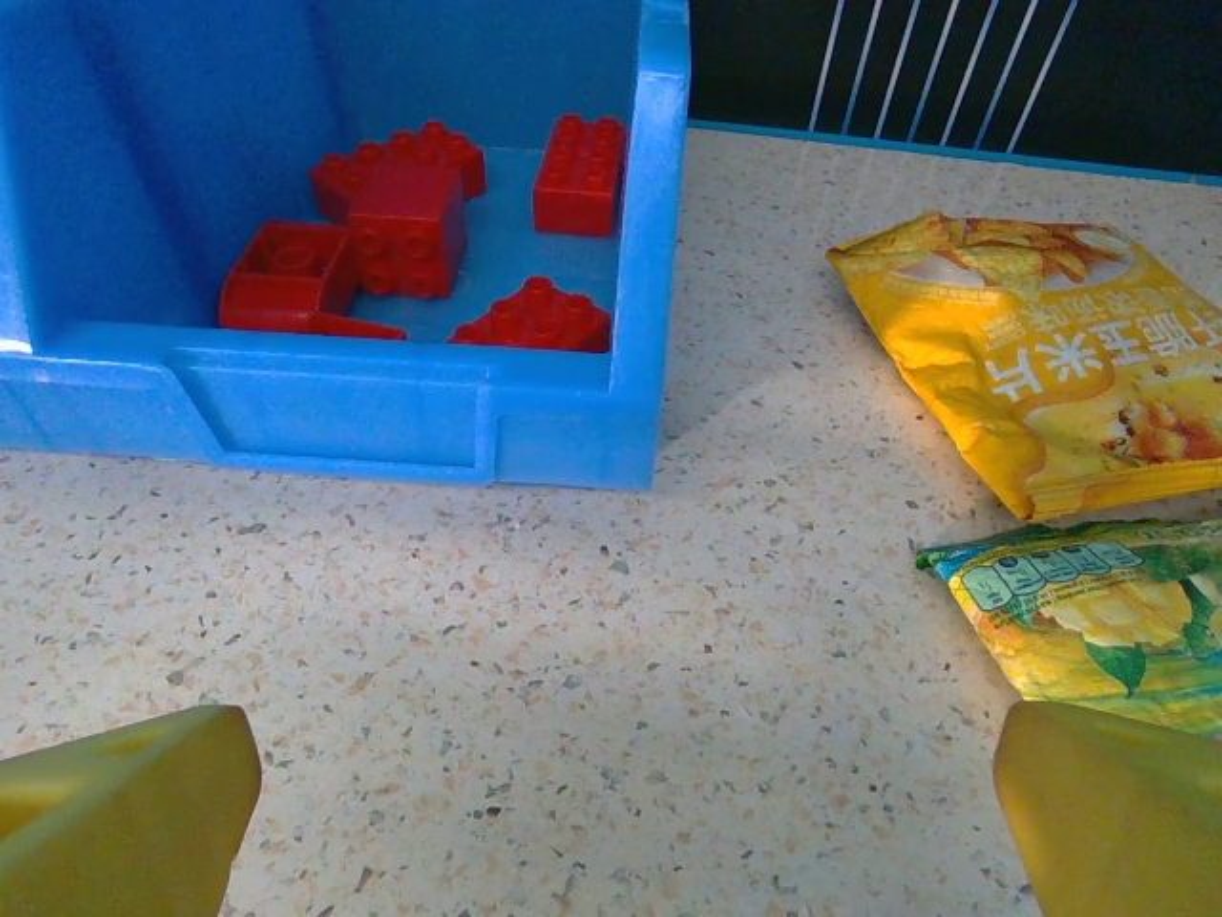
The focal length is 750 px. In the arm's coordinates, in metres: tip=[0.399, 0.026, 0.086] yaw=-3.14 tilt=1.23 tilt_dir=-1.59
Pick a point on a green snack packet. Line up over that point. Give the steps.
Green snack packet: pixel (1089, 619)
Spot straight below the gripper: (599, 906)
Gap right in the image ~ 0.111 m
Gap up in the image ~ 0.054 m
Image right, in the arm's axes = (cos(yaw), sin(yaw)) = (cos(-3.14), sin(-3.14)) = (-1.000, -0.002)
Image up, in the arm's axes = (-sin(yaw), cos(yaw)) = (0.002, -1.000)
Move = gap right * image right + gap up * image up = 0.111 * (-1.000, -0.002) + 0.054 * (0.002, -1.000) = (-0.111, -0.054) m
Goal = tip + move = (0.399, 0.026) + (-0.111, -0.054) = (0.288, -0.028) m
Length of the move = sqrt((-0.111)**2 + (-0.054)**2) = 0.123 m
Lined up before moving (within 0.02 m)? 0.123 >= 0.02, so no
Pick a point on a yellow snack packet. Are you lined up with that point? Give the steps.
Yellow snack packet: pixel (1041, 365)
Spot straight below the gripper: (599, 906)
Gap right in the image ~ 0.136 m
Gap up in the image ~ 0.148 m
Image right, in the arm's axes = (cos(yaw), sin(yaw)) = (cos(-3.14), sin(-3.14)) = (-1.000, -0.002)
Image up, in the arm's axes = (-sin(yaw), cos(yaw)) = (0.002, -1.000)
Move = gap right * image right + gap up * image up = 0.136 * (-1.000, -0.002) + 0.148 * (0.002, -1.000) = (-0.136, -0.148) m
Goal = tip + move = (0.399, 0.026) + (-0.136, -0.148) = (0.263, -0.122) m
Length of the move = sqrt((-0.136)**2 + (-0.148)**2) = 0.201 m
Lined up (within 0.02 m)? 0.201 >= 0.02, so no
